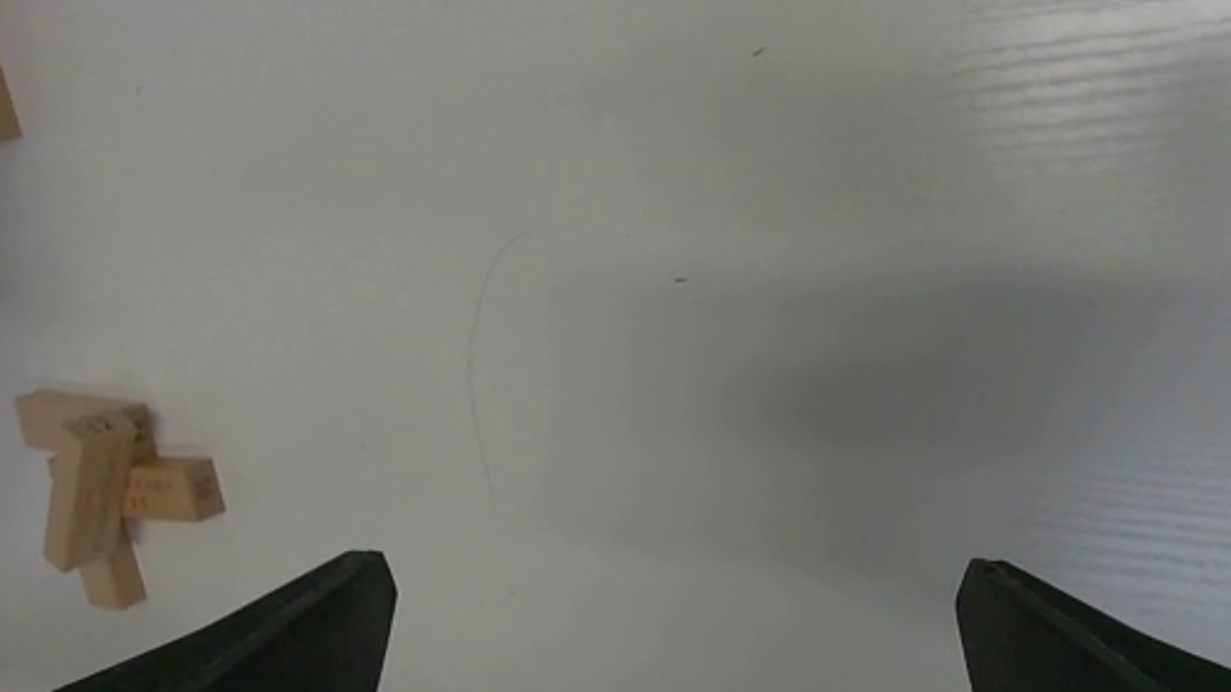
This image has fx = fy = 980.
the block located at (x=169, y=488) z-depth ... 16.0 in
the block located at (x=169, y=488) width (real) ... 1.1 in
